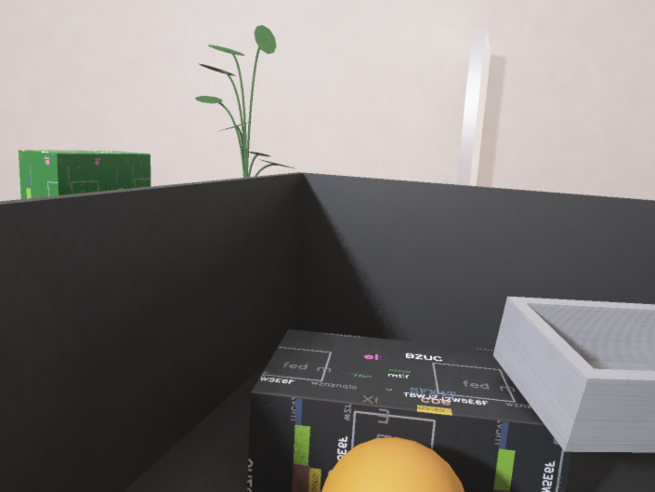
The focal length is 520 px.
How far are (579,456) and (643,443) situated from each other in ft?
0.375

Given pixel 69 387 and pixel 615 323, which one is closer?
pixel 69 387

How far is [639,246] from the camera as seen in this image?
0.420 metres

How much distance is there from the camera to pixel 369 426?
0.900ft

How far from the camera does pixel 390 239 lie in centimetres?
48.5

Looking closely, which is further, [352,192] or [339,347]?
[352,192]

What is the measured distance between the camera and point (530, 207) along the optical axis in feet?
1.449

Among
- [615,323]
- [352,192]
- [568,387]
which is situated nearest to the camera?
[568,387]

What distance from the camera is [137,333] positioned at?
28.6 cm

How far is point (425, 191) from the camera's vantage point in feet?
1.532

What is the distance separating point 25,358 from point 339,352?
0.181m

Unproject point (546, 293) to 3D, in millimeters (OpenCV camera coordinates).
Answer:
(192, 41, 449)

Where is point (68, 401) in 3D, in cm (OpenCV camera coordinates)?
(-12.1, 7.2, 24.3)

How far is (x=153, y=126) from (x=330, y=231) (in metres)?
2.305

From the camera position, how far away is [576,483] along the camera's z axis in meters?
0.319

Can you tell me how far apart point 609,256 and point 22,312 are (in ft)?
1.378

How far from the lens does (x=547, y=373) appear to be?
260mm
